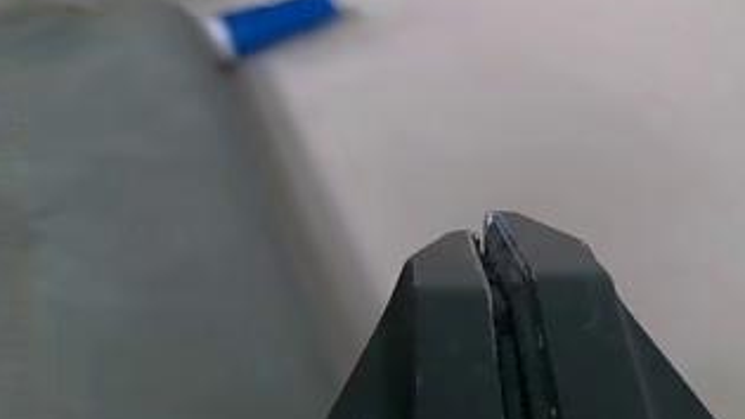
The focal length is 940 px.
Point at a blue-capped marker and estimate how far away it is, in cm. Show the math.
Location: (251, 29)
Endpoints: (210, 42), (337, 4)
Span in pixels = sqrt((337 - 210)^2 + (42 - 4)^2) = 133 px
Actual span ≈ 3.7 cm
Depth = focal length * actual span / span in pixels = 940 * 3.7 / 133 = 26.2 cm
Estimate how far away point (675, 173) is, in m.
0.20
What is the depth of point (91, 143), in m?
0.22
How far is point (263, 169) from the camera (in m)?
0.23
